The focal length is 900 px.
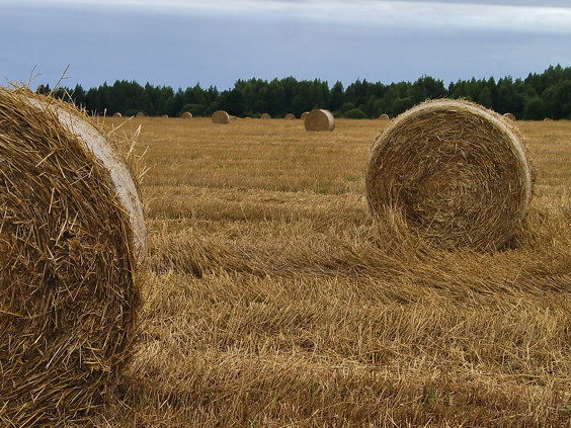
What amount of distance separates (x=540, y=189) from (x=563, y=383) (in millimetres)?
8656

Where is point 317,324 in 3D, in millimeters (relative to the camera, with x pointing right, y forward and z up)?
(195, 5821, -700)

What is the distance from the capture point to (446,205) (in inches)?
349

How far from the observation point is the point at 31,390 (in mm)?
4123

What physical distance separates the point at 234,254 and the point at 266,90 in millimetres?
54736

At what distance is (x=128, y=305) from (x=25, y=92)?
1123 mm

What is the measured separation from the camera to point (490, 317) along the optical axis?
6073mm

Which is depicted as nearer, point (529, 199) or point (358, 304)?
point (358, 304)

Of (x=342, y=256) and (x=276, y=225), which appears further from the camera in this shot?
(x=276, y=225)

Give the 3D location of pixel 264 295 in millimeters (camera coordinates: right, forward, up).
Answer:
(-150, 6362, -574)

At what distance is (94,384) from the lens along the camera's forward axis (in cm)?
422

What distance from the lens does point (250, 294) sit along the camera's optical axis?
640cm

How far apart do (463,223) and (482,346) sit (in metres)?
3.36

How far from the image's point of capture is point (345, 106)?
2394 inches

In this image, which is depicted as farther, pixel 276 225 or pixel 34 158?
pixel 276 225

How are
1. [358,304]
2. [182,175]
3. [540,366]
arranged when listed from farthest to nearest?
[182,175], [358,304], [540,366]

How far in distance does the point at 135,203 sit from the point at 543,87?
214ft

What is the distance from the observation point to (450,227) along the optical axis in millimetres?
8832

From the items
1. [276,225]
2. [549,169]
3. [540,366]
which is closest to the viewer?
[540,366]

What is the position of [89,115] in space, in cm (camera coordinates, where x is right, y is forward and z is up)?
(-103, 464, 52)

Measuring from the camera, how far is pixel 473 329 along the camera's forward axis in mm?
5869

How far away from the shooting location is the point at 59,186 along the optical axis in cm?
402

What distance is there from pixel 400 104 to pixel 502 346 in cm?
4831
